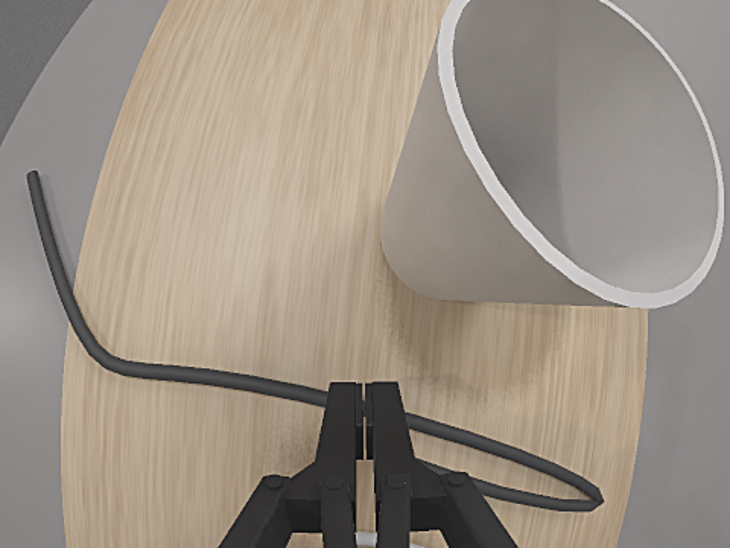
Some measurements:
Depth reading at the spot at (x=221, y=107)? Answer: About 178 millimetres.
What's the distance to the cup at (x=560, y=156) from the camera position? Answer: Close to 139 millimetres.
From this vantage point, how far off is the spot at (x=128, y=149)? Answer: Roughly 167 millimetres from the viewpoint.
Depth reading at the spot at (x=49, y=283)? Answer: It's about 152 millimetres away.
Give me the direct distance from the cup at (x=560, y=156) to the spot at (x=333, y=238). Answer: It comes to 100 millimetres.
